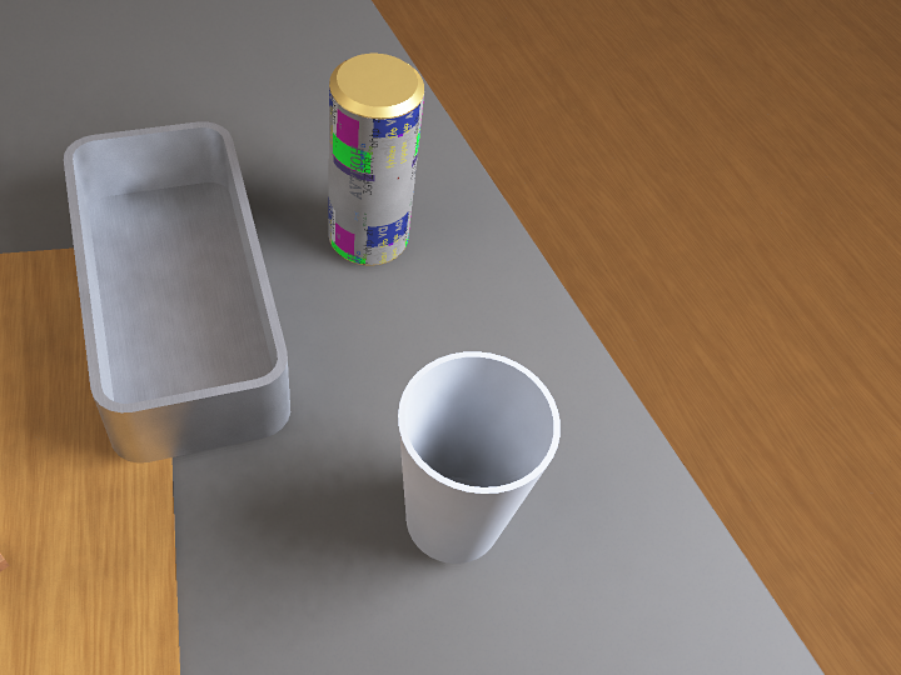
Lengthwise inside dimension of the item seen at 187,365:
8 in
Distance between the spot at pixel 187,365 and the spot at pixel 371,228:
5 in
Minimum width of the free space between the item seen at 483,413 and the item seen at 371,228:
6 in
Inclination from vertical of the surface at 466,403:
6°
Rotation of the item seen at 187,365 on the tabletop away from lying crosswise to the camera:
73°
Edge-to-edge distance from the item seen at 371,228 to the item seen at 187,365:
2 in
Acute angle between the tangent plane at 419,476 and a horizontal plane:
84°
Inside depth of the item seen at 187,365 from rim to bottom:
2 in
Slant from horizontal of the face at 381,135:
90°
